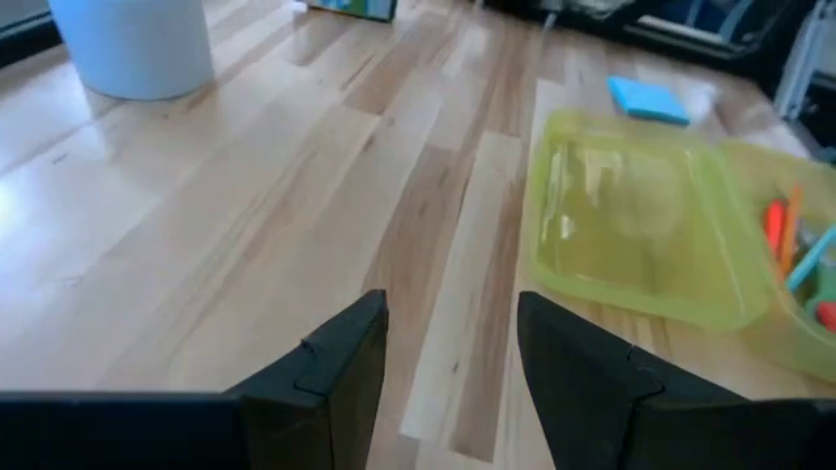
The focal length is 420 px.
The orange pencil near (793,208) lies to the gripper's right.
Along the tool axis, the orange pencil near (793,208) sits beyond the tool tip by 255 millimeters.
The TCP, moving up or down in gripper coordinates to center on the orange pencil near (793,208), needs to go 44 millimeters down.
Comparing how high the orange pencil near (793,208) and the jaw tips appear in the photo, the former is higher.
